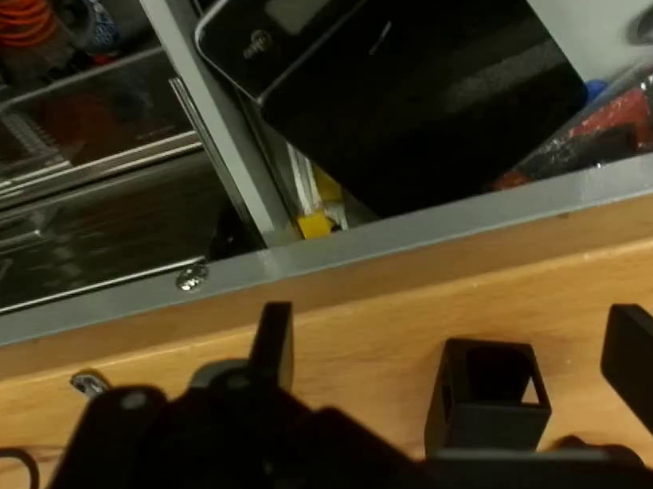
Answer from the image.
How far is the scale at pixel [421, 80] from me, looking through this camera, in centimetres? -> 32.9 centimetres.
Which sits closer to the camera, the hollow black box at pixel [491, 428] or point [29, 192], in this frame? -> The hollow black box at pixel [491, 428].
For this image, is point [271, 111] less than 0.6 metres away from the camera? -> Yes.
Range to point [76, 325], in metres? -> 0.363 metres.
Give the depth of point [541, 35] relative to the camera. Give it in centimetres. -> 31.8 centimetres.
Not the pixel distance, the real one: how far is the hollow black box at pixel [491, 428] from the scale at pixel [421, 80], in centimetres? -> 19.0 centimetres.
